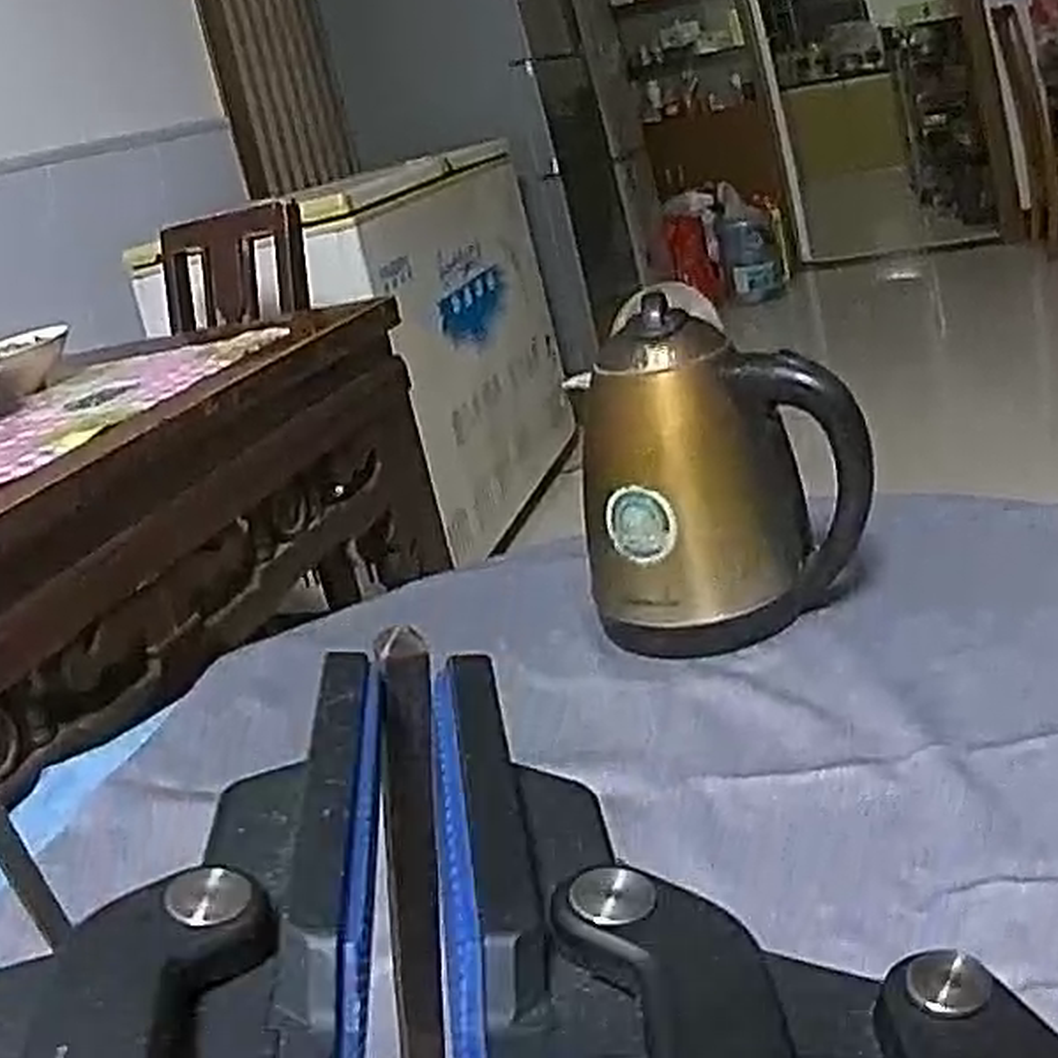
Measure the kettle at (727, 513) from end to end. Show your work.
Physical size: about 20.3 cm
Opposite edges: (727, 341), (727, 649)
Size in pixels = 649 - 341 = 308 px
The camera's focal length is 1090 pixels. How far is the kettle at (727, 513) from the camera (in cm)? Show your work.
Distance from the camera = focal length * physical size / size in pixels = 1090 * 20.3 / 308 = 71.8 cm
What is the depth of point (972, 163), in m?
4.421
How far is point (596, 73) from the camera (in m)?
3.725
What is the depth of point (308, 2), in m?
3.262
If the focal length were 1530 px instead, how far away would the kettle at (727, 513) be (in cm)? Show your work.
Distance from the camera = focal length * physical size / size in pixels = 1530 * 20.3 / 308 = 100.8 cm
